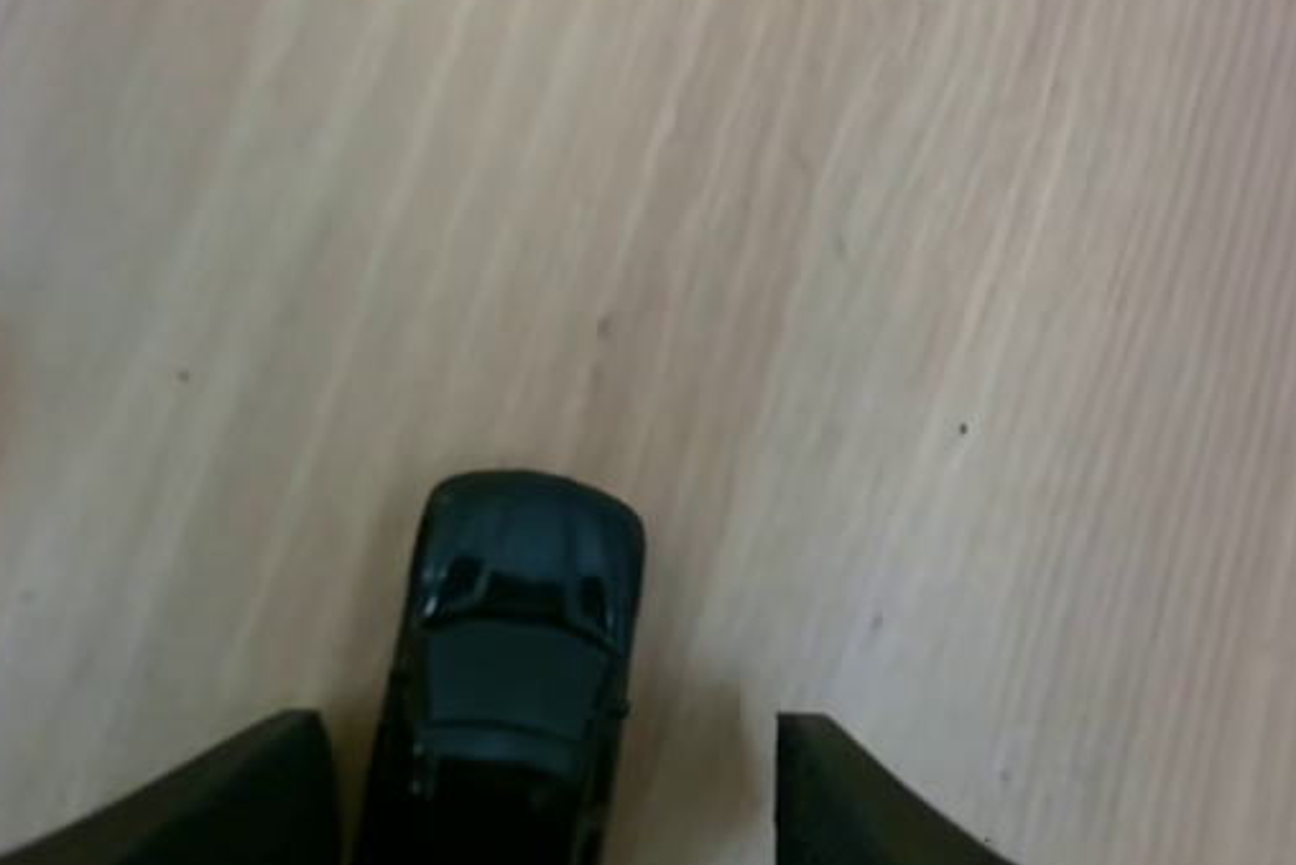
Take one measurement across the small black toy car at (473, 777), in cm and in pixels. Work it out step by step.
Real span ≈ 2.7 cm
Edges: (373, 758), (609, 803)
Apparent span = √((609 − 373)² + (803 − 758)²) = 240 px
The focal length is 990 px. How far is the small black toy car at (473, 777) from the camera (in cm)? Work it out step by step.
Distance = focal length × real span ÷ apparent span = 990 × 2.7 ÷ 240 = 11.1 cm
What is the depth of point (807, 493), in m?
0.138
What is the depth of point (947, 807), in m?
0.137
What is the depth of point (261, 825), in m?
0.102
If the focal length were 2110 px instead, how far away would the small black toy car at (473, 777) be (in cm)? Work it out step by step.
Distance = focal length × real span ÷ apparent span = 2110 × 2.7 ÷ 240 = 23.7 cm
